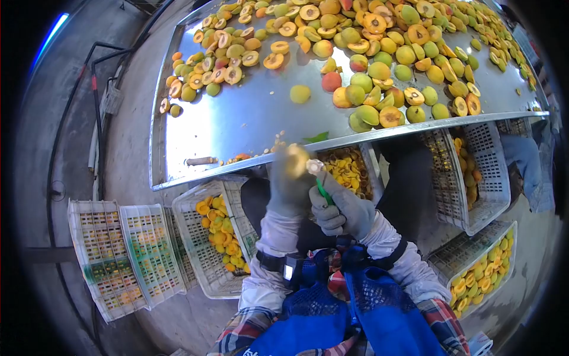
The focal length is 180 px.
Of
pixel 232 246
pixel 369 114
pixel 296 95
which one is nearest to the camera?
pixel 369 114

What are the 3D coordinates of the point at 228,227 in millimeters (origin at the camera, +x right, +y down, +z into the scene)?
(-312, 266, 853)

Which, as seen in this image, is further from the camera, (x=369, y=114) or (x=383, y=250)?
(x=369, y=114)

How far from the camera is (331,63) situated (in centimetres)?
43.0

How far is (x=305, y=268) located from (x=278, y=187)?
0.801ft

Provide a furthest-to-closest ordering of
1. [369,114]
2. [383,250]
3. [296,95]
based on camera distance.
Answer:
[296,95] > [369,114] > [383,250]

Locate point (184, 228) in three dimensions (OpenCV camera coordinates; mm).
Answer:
(-513, 258, 748)

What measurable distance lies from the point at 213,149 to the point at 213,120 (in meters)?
0.104

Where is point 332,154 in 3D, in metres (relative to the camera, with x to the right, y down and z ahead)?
(0.158, -0.076, 0.669)

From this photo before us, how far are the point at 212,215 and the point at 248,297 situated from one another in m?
0.643

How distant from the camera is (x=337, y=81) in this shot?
0.442 m

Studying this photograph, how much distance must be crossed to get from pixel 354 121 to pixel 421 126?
0.574 feet

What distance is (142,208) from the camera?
2.132ft

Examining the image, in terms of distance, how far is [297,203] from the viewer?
1.129 ft

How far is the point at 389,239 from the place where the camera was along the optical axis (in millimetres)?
282

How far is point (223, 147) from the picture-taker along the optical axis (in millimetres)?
542

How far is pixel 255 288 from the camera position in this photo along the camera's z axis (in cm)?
29.5

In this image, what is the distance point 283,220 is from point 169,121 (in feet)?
2.331

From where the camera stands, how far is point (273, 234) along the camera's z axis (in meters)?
0.325

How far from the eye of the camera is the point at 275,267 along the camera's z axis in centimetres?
32.2

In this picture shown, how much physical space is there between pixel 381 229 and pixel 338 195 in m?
0.109

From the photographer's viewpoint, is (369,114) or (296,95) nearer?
(369,114)
